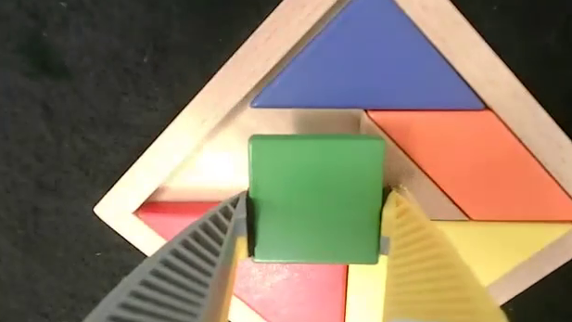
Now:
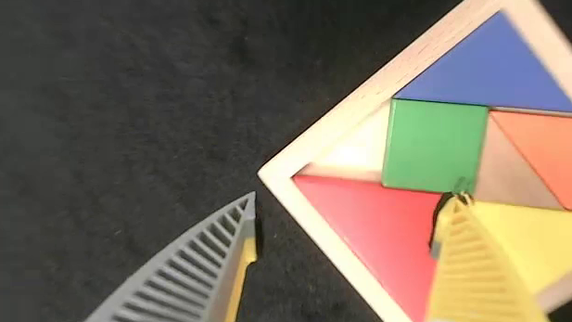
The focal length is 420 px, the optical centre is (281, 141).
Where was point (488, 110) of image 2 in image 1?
[367, 112]
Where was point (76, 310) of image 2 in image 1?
out of view
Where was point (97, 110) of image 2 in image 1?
out of view
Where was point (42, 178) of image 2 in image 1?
out of view
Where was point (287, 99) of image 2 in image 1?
[117, 111]
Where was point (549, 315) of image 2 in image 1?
out of view
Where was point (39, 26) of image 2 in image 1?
out of view
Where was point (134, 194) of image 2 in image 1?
out of view
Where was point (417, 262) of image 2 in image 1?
[308, 290]
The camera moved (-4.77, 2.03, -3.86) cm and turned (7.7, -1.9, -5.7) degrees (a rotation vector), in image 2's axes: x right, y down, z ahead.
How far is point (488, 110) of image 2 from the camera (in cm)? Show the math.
Match in image 1: (367, 112)
Lens distortion: small
With the camera's turn undone = (367, 112) rotated by (-7.7, 1.9, 5.7) degrees = (381, 178)
Shift in x = 381 - 488 = -107 px
Pixels from centre = 381 - 281 = 100 px
Depth = (focal length × move right - pixels from centre × move ahead) / shift = (420 × (-4.77) - 100 × (-3.86)) / (-107) = (-2003.4 - (-386)) / (-107) = -1617.4 / (-107) = 15.1 cm
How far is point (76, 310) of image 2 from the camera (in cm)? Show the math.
Match in image 1: out of view, so can't triangulate
Depth by eye ≈ 20.3 cm
